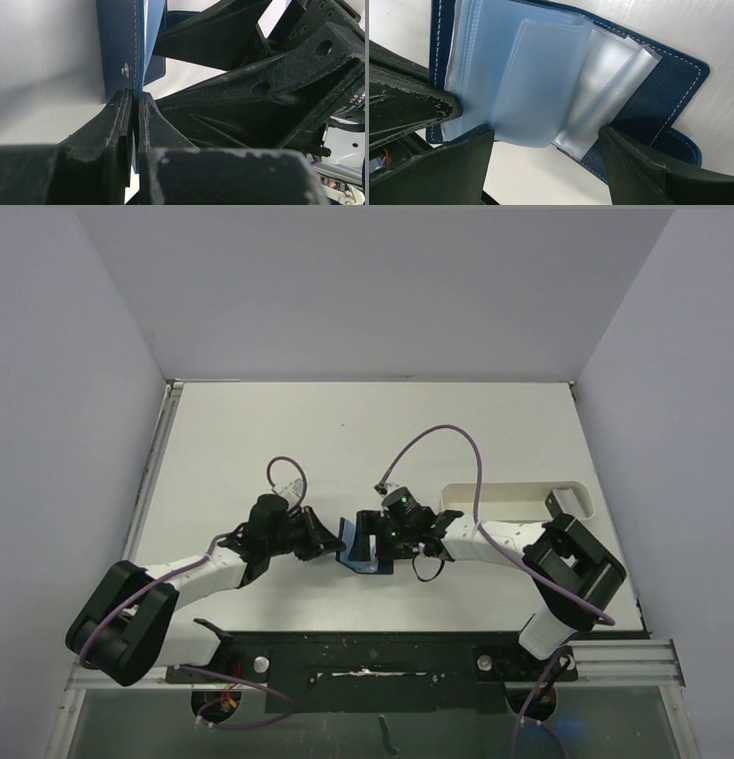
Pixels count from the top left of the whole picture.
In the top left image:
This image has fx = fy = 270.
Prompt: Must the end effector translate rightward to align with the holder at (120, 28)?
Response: no

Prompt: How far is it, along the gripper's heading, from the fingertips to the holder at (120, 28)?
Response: 0.043 meters

